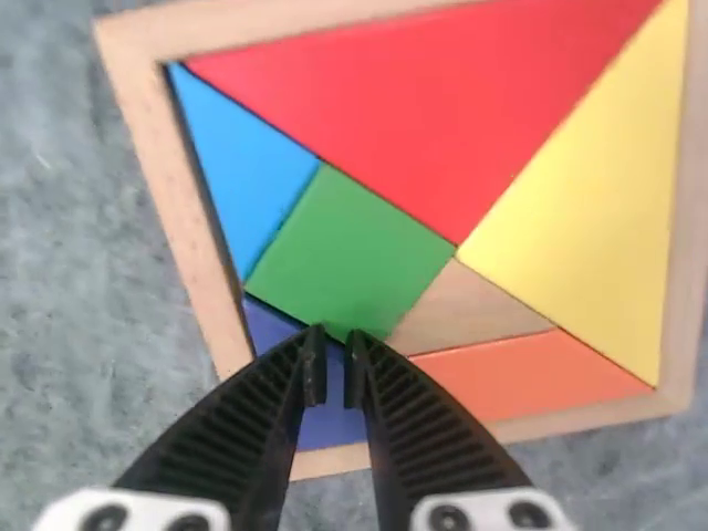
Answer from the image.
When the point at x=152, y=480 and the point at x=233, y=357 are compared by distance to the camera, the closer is the point at x=152, y=480.
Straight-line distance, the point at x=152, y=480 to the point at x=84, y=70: 8.5 cm.
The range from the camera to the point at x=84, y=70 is 10.9 cm.
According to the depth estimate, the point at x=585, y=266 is 12.7 cm from the camera.
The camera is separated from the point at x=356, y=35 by 10.3 cm.
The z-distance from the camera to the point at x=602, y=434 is 16.2 cm.
